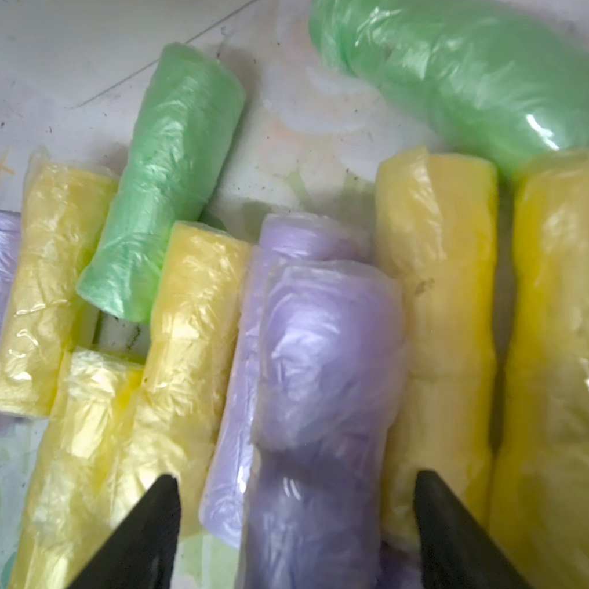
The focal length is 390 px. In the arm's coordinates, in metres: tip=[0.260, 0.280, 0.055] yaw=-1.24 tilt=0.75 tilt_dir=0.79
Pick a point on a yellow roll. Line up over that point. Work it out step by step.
Yellow roll: at (435, 289)
Where the gripper would land: (297, 489)
Error right in the picture ~ 0.033 m
Error up in the picture ~ 0.047 m
Picture right, in the arm's axes = (cos(yaw), sin(yaw)) = (cos(-1.24), sin(-1.24)) = (0.325, -0.946)
Picture up, in the arm's axes = (-sin(yaw), cos(yaw)) = (0.946, 0.325)
Move = error right * picture right + error up * picture up = 0.033 * (0.325, -0.946) + 0.047 * (0.946, 0.325) = (0.055, -0.016) m
Goal = tip + move = (0.260, 0.280) + (0.055, -0.016) = (0.315, 0.264) m
Length of the move = sqrt(0.055**2 + (-0.016)**2) = 0.057 m
Already lined up (within 0.02 m)? 0.057 >= 0.02, so no
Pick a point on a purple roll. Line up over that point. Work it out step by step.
Purple roll: at (326, 360)
Where the gripper would land: (297, 489)
Error right in the picture ~ 0.009 m
Error up in the picture ~ 0.029 m
Picture right, in the arm's axes = (cos(yaw), sin(yaw)) = (cos(-1.24), sin(-1.24)) = (0.325, -0.946)
Picture up, in the arm's axes = (-sin(yaw), cos(yaw)) = (0.946, 0.325)
Move = error right * picture right + error up * picture up = 0.009 * (0.325, -0.946) + 0.029 * (0.946, 0.325) = (0.030, 0.001) m
Goal = tip + move = (0.260, 0.280) + (0.030, 0.001) = (0.290, 0.281) m
Length of the move = sqrt(0.030**2 + 0.001**2) = 0.030 m
Already lined up (within 0.02 m)? 0.030 >= 0.02, so no
